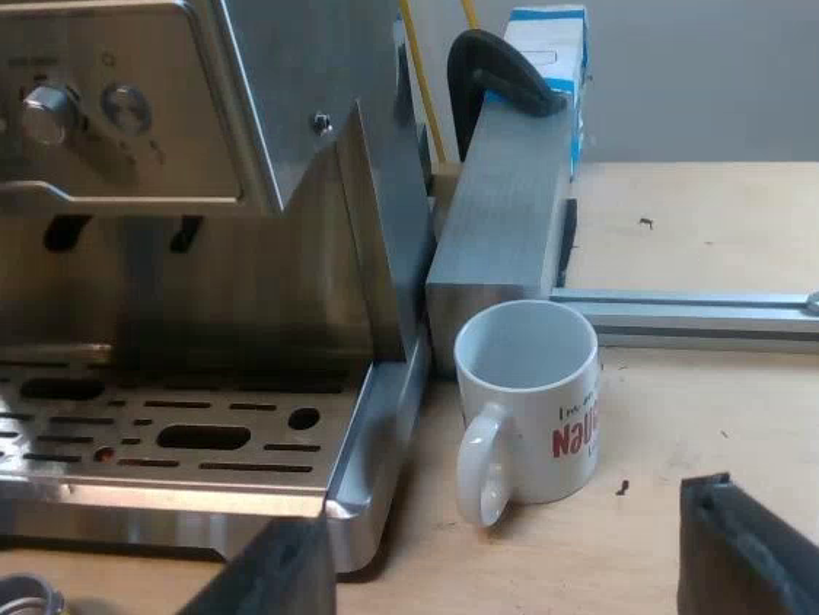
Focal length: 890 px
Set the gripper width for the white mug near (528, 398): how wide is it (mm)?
About 76 millimeters
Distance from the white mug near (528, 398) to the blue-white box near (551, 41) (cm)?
About 52.5 centimeters
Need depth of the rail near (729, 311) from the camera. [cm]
About 61.2 centimeters
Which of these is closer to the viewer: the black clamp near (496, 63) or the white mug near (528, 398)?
The white mug
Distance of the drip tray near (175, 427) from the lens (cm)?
About 53.4 centimeters
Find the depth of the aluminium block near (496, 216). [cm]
About 63.6 centimeters
